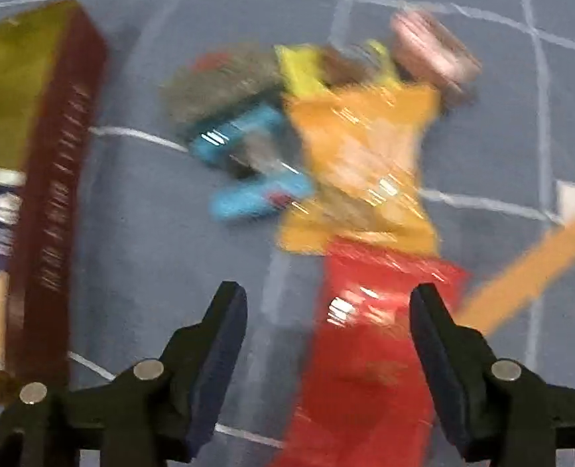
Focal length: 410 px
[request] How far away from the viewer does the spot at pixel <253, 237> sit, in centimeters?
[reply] 19.0 cm
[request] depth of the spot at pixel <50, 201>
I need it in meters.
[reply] 0.183 m
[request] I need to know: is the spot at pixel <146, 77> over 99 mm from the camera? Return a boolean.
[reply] True
